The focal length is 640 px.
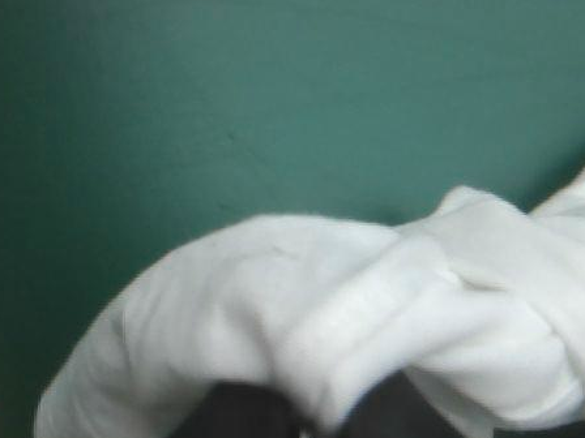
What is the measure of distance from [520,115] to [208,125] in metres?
0.111

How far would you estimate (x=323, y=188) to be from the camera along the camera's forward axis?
216 mm

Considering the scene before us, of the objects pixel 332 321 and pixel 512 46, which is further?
pixel 512 46

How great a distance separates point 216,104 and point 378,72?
0.189 ft

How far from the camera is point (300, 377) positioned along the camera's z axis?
0.088 m

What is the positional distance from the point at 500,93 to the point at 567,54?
31 millimetres

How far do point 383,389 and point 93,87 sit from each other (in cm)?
15.9

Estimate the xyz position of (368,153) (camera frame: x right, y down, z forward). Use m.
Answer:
(0.026, -0.023, 0.219)

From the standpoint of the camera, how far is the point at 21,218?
203mm

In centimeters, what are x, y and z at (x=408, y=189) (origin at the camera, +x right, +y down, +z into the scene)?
(4.0, -1.0, 22.0)

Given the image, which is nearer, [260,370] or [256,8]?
[260,370]

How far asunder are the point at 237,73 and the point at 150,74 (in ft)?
0.093

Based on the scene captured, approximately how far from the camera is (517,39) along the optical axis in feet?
0.758

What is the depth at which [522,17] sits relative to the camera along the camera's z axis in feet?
0.761

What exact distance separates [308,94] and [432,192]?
2.14 inches

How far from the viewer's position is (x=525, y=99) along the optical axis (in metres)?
0.229

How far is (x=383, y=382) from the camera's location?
0.289ft

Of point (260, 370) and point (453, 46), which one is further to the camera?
point (453, 46)

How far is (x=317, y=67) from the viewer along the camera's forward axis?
0.220 meters

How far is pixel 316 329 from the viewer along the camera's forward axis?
90 millimetres

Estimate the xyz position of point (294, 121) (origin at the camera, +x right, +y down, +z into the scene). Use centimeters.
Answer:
(0.1, -3.3, 21.7)
